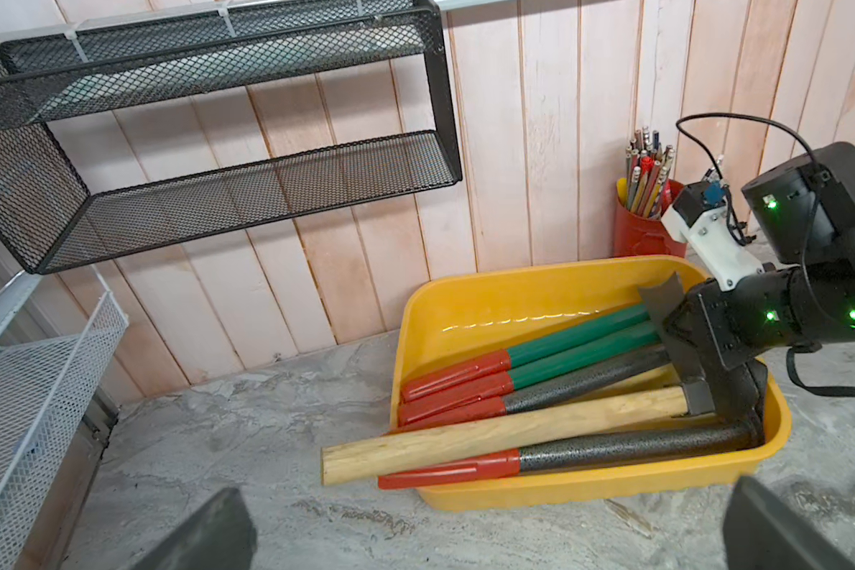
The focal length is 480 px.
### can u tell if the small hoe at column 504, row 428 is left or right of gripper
right

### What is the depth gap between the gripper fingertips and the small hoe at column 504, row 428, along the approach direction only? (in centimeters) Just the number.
22.8

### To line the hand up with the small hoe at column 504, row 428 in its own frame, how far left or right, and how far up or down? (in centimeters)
right 1.4 / down 23.5

